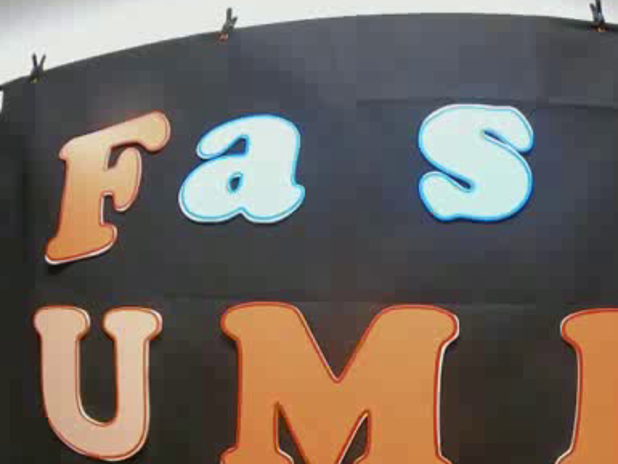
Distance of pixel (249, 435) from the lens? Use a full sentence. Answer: The z-distance from the camera to pixel (249, 435) is 750 mm.
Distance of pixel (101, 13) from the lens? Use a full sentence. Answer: The z-distance from the camera to pixel (101, 13) is 1322 mm.
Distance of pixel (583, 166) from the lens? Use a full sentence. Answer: The z-distance from the camera to pixel (583, 166) is 755 mm.
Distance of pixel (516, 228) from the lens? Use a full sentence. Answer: The z-distance from the camera to pixel (516, 228) is 748 mm.
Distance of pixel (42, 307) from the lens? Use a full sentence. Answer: The z-distance from the camera to pixel (42, 307) is 963 mm.
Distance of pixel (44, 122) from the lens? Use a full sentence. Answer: The z-distance from the camera to pixel (44, 122) is 1126 mm.
